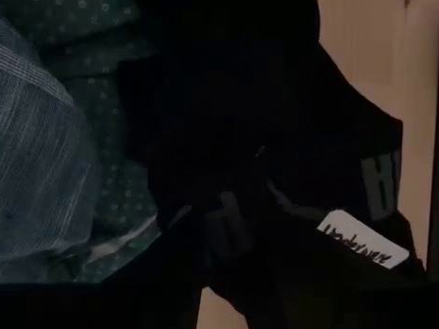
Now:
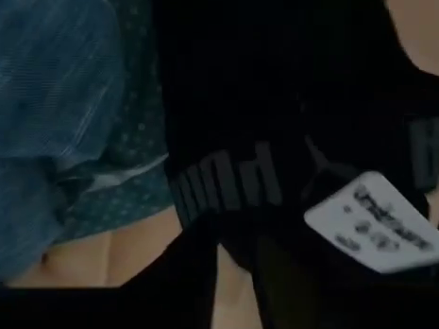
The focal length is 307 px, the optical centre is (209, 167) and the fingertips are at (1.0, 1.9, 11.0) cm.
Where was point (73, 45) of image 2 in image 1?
[48, 152]
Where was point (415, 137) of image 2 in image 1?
[364, 174]
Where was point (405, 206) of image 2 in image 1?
[368, 233]
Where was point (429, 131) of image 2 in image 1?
[377, 168]
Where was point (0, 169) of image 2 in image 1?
out of view
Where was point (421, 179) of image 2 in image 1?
[376, 211]
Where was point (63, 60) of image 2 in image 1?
[42, 167]
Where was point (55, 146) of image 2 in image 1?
[45, 241]
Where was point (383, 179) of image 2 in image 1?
[347, 215]
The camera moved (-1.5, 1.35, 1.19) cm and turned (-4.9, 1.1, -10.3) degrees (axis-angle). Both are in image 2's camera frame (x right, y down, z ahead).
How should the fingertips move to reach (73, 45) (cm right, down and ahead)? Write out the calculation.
In image 1: (48, 152)
Lens distortion: small
Without the rotation = (48, 152) rotated by (4.9, -1.1, 10.3) degrees = (46, 96)
Parallax in y = 96 − 45 = 51 px
Pixels from centre = 96 − 167 = -71 px
Depth = (focal length × move down − pixels from centre × move ahead) / parallax = (307 × 1.35 − (-71) × 1.19) / 51 = (414.45 − (-84.49)) / 51 = 498.94 / 51 = 9.8 cm
Right of the camera = (x − centre x) × depth / focal length = (73 − 209) × 9.8 / 307 = -4.3 cm
Down from the camera = (y − centre y) × depth / focal length = (45 − 167) × 9.8 / 307 = -3.9 cm
Offset = (right, down, depth) − fingertips = (-4.3, -3.9, 9.8) − (1.0, 1.9, 11.0) = (-5.3, -5.8, -1.2) cm
Would the fingertips close on that exact spot? no
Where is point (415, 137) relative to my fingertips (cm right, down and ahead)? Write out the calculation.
In image 1: (364, 174)
Lens distortion: small
Without the rotation = (364, 174) rotated by (4.9, -1.1, 10.3) degrees = (355, 175)
Parallax in x = 355 − 415 = -60 px
Pixels from centre = 355 − 209 = 146 px
Depth = (focal length × move right − pixels from centre × move ahead) / parallax = (307 × (-1.5) − 146 × 1.19) / (-60) = (-460.5 − 173.74) / (-60) = -634.24 / (-60) = 10.6 cm
Right of the camera = (x − centre x) × depth / focal length = (415 − 209) × 10.6 / 307 = 7.1 cm
Down from the camera = (y − centre y) × depth / focal length = (137 − 167) × 10.6 / 307 = -1.0 cm
Offset = (right, down, depth) − fingertips = (7.1, -1.0, 10.6) − (1.0, 1.9, 11.0) = (6.1, -2.9, -0.4) cm
Would the fingertips close on that exact spot? no
